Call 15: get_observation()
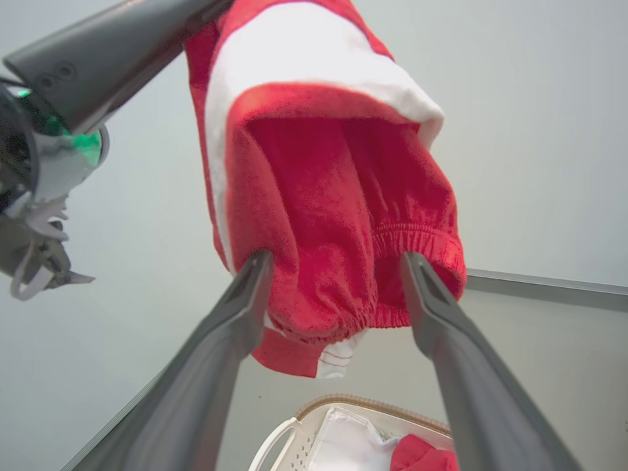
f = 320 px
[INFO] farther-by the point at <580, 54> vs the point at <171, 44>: 322 mm
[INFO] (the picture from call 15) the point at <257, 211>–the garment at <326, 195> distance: 29 mm
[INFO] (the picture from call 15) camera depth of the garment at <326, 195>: 127 mm
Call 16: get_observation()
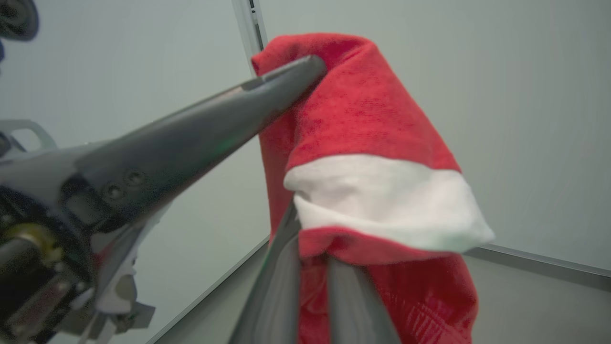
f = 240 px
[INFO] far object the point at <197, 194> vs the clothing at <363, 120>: the point at <197, 194>
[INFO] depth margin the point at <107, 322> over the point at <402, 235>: 23 mm
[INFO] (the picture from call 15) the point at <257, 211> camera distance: 112 mm
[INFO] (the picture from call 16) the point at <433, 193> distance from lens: 77 mm
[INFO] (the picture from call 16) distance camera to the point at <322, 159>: 81 mm
